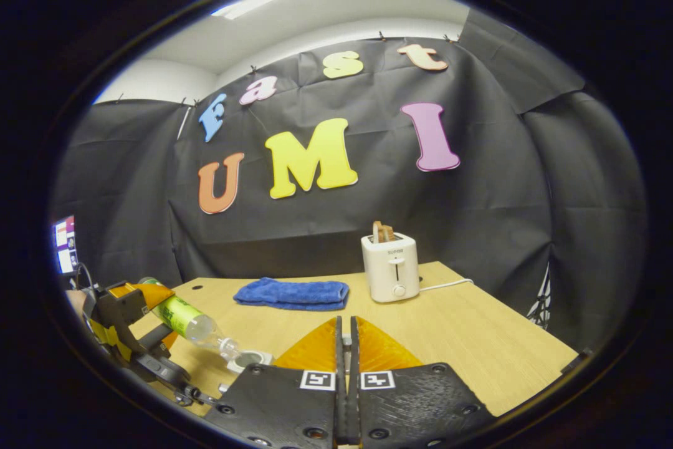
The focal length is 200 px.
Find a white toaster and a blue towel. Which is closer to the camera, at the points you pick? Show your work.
White toaster: pixel (389, 256), depth ≈ 43.3 cm
Blue towel: pixel (267, 292), depth ≈ 51.4 cm
Depths: 43.3 < 51.4
Closer: white toaster
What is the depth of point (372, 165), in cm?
65.5
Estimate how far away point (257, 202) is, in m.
0.739
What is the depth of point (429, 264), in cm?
67.1
